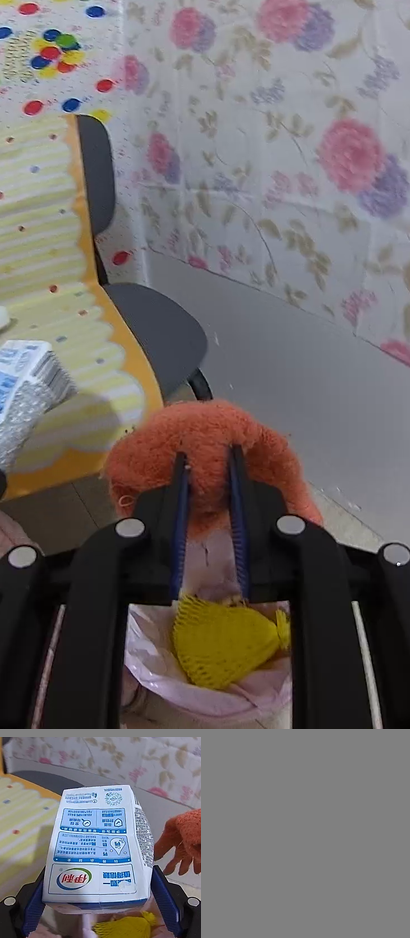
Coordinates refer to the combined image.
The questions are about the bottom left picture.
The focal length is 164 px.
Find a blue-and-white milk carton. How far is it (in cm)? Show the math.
Position in the image: (98, 848)
Endpoints: (49, 849), (153, 849)
Size in the image = 153 − 49 = 104 px
Physical size ≈ 7.4 cm
Depth = focal length × physical size / size in the image = 164 × 7.4 / 104 = 11.7 cm
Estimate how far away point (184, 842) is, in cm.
14.9
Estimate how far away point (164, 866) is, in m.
0.733
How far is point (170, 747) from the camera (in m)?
0.452
